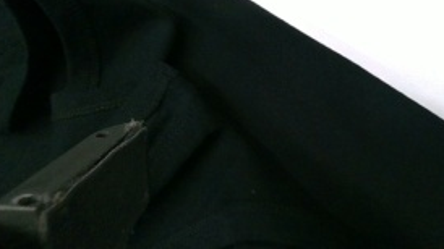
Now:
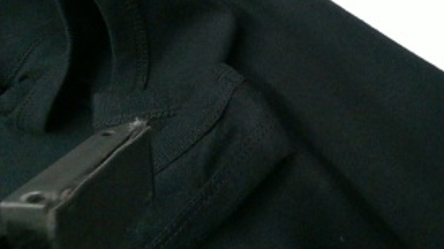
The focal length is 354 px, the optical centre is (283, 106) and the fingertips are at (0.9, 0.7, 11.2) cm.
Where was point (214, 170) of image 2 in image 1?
[152, 147]
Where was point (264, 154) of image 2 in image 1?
[194, 132]
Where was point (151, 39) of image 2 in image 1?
[101, 45]
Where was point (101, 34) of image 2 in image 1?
[55, 43]
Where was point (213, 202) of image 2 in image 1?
[152, 174]
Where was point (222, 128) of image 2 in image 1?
[160, 113]
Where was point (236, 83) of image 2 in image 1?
[170, 77]
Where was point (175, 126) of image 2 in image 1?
[121, 115]
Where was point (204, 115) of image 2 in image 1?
[145, 104]
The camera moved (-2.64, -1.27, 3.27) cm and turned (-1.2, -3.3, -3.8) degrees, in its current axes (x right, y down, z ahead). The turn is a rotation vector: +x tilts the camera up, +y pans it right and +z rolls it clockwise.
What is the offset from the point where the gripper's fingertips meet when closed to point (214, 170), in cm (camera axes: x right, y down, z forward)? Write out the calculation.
Same point in image 1: (152, 147)
Lens distortion: small
With the camera's turn undone = (152, 147) rotated by (1.2, 3.3, 3.8) degrees = (173, 131)
Parallax in x = 173 - 214 = -41 px
Pixels from centre = 173 - 283 = -110 px
Depth = (focal length * move right - pixels from centre * move ahead) / parallax = (354 * (-2.64) - (-110) * 3.27) / (-41) = (-934.56 - (-359.7)) / (-41) = -574.86 / (-41) = 14.0 cm
Right of the camera = (x - centre x) * depth / focal length = (214 - 283) * 14.0 / 354 = -2.7 cm
Down from the camera = (y - centre y) * depth / focal length = (170 - 106) * 14.0 / 354 = 2.5 cm
From the fingertips = (right, down, depth) - fingertips = (-2.7, 2.5, 14.0) - (0.9, 0.7, 11.2) = (-3.6, 1.8, 2.8) cm
Would the fingertips close on that exact spot? no
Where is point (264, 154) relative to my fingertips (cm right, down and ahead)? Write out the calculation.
Same point in image 1: (194, 132)
Lens distortion: small
With the camera's turn undone = (194, 132) rotated by (1.2, 3.3, 3.8) degrees = (214, 119)
Parallax in x = 214 - 264 = -50 px
Pixels from centre = 214 - 283 = -69 px
Depth = (focal length * move right - pixels from centre * move ahead) / parallax = (354 * (-2.64) - (-69) * 3.27) / (-50) = (-934.56 - (-225.63)) / (-50) = -708.93 / (-50) = 14.2 cm
Right of the camera = (x - centre x) * depth / focal length = (264 - 283) * 14.2 / 354 = -0.8 cm
Down from the camera = (y - centre y) * depth / focal length = (154 - 106) * 14.2 / 354 = 1.9 cm
From the fingertips = (right, down, depth) - fingertips = (-0.8, 1.9, 14.2) - (0.9, 0.7, 11.2) = (-1.7, 1.2, 3.0) cm
Would the fingertips close on that exact spot? no
